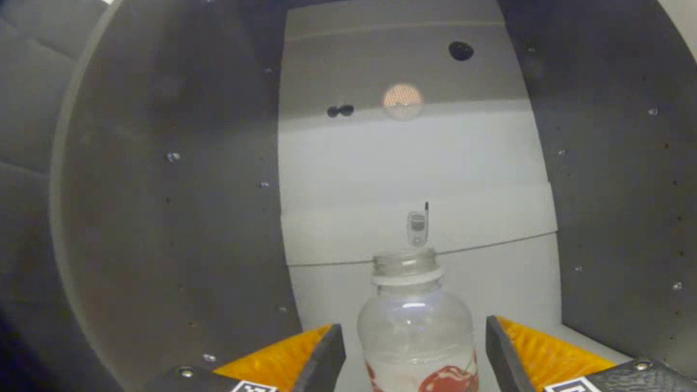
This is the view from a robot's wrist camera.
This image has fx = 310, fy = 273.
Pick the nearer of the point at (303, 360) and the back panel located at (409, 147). the point at (303, 360)
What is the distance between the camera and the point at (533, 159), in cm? 37.5 cm
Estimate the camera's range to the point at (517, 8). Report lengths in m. 0.326 m
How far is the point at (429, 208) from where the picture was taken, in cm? 39.3 cm
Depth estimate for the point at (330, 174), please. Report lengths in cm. 41.5 cm
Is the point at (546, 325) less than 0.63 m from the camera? yes
